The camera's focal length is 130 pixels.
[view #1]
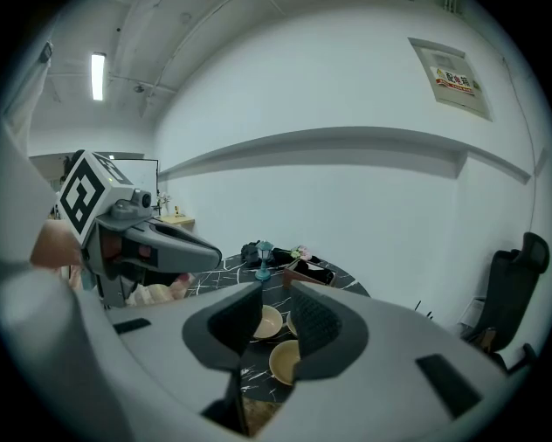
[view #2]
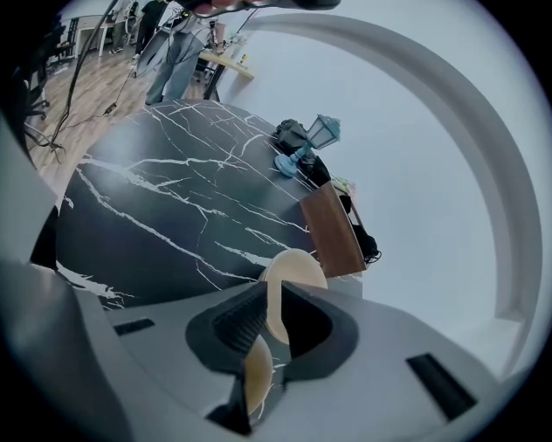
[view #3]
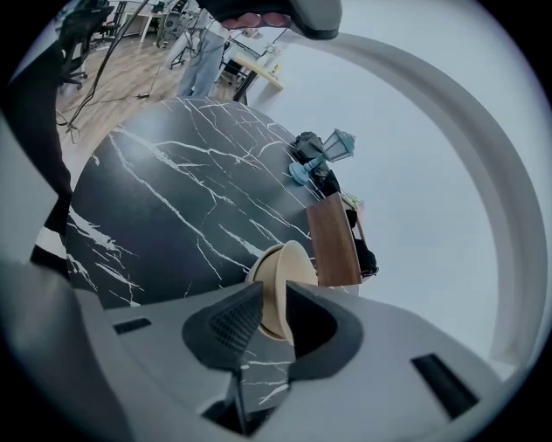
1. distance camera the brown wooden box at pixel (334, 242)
0.261 m
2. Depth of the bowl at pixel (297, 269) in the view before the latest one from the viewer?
0.188 m
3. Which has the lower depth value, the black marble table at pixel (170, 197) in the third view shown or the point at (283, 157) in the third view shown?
the black marble table at pixel (170, 197) in the third view shown
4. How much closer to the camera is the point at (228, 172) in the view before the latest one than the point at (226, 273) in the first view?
0.390 m
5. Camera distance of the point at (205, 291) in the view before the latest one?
0.129 m
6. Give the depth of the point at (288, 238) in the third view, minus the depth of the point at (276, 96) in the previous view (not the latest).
-0.541 m
